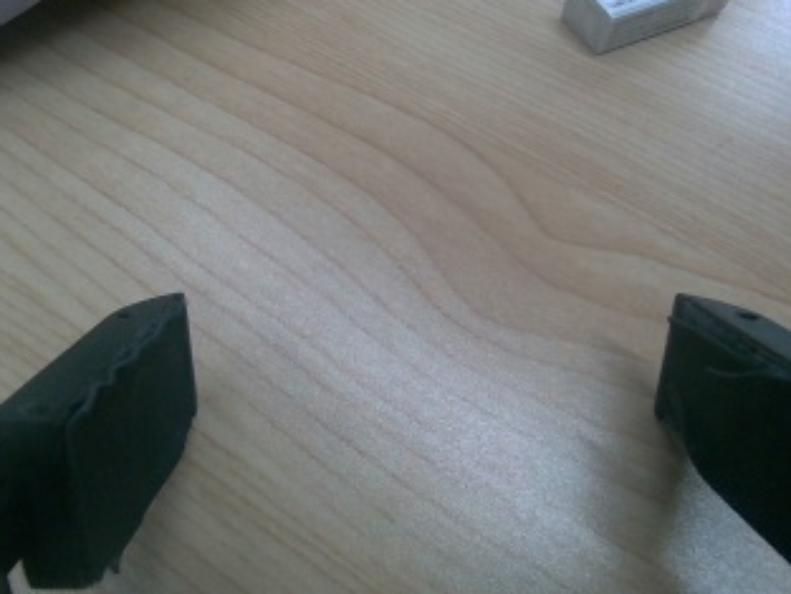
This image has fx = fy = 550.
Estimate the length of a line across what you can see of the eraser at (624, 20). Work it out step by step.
Actual span ≈ 3.8 cm
Endpoints: (562, 20), (701, 20)
Span in pixels = 701 - 562 = 139 px
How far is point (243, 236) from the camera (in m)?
0.117
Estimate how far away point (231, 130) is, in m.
0.132
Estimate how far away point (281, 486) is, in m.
0.093
